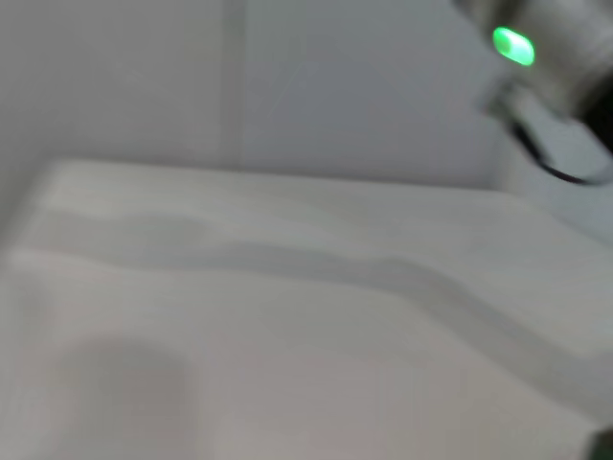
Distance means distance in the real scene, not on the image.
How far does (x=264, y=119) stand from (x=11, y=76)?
0.278 meters

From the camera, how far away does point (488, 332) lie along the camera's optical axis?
457 mm

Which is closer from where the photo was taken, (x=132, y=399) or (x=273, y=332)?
(x=132, y=399)

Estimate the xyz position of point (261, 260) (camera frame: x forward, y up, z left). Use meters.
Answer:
(0.518, -0.025, 0.047)

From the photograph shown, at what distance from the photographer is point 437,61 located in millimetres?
728

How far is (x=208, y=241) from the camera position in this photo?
53.6 centimetres

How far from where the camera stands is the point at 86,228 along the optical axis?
524mm

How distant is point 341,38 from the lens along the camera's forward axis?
0.691 m

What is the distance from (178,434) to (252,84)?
47.8cm

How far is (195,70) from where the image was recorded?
67.0cm

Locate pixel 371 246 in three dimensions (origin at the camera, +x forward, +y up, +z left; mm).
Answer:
(584, -15, -59)

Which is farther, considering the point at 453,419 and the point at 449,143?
the point at 449,143

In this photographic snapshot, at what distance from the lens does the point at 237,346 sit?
387 millimetres

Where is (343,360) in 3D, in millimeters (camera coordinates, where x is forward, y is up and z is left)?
(390, -87, -20)

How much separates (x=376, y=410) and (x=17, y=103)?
530mm

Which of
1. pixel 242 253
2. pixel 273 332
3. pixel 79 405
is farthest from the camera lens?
pixel 242 253

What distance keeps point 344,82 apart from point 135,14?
0.250 meters

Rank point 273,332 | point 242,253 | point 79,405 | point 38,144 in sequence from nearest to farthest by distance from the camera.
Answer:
point 79,405, point 273,332, point 242,253, point 38,144

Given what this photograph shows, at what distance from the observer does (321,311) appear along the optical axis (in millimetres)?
448

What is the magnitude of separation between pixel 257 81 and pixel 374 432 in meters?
0.475

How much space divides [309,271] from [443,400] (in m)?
0.181

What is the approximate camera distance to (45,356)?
13.63 inches
